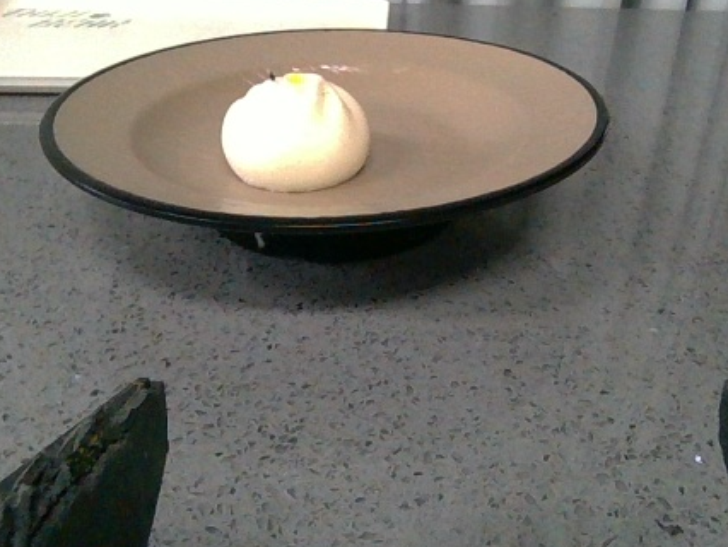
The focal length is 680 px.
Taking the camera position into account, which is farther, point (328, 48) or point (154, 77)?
point (328, 48)

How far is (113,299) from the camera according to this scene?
0.240m

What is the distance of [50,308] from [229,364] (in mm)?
73

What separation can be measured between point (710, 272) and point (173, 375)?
0.198 metres

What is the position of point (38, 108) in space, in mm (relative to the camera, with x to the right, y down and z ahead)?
(-199, -101, 413)

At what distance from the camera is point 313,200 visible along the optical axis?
25.3cm

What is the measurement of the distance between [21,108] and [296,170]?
9.94 inches

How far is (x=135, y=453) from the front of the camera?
0.089 metres

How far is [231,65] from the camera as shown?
345 millimetres

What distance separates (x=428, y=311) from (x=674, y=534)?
10.2 centimetres

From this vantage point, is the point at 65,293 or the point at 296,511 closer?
the point at 296,511

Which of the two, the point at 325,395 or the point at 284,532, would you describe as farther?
the point at 325,395

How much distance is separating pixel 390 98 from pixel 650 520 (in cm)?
24.1

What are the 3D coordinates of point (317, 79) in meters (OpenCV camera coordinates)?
(-0.018, -0.074, 0.256)

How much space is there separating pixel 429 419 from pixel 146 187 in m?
0.121

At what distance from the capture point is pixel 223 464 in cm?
17.7

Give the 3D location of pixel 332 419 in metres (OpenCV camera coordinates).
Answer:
(-0.009, 0.040, 0.191)

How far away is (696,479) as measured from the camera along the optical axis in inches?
6.81

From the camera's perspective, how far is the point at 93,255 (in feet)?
0.870

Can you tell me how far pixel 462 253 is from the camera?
0.266 m

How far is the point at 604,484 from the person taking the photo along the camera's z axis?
0.172 m

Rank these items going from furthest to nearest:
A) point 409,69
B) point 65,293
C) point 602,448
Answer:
1. point 409,69
2. point 65,293
3. point 602,448

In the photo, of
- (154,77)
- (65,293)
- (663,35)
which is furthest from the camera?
(663,35)
